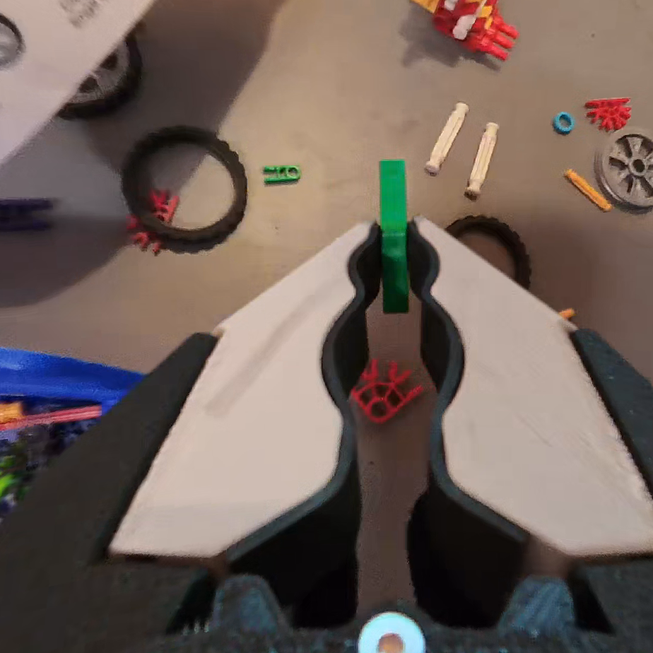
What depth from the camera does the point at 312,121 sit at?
0.230m

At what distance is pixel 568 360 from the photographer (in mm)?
86

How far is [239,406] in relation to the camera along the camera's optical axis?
0.085 metres

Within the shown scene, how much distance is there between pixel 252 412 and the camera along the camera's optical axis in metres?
0.084

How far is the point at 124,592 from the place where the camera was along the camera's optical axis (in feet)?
0.214

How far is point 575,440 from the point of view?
73 mm

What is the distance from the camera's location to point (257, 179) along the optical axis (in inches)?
8.89

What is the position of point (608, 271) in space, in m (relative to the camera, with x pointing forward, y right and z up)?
(0.239, 0.127, 0.025)

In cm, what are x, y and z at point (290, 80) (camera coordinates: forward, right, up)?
(23.1, -1.3, 10.2)

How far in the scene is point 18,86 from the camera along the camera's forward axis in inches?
5.45

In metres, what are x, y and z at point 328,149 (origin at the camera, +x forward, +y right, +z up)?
(0.230, 0.002, 0.073)

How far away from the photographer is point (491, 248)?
23.4 cm
